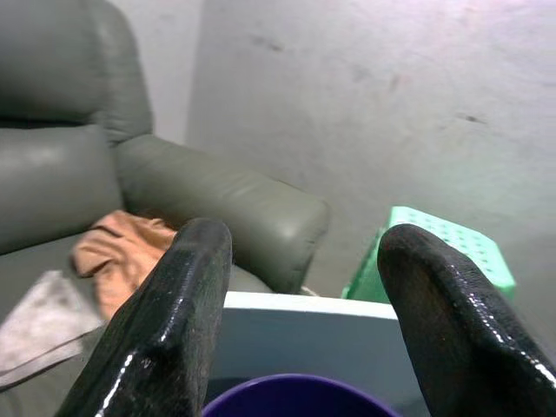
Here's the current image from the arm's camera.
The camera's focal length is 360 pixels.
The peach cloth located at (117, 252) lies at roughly 71.7 centimeters from the camera.
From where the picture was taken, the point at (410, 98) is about 97.3 centimeters away.
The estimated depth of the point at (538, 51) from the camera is 82.1 centimeters.
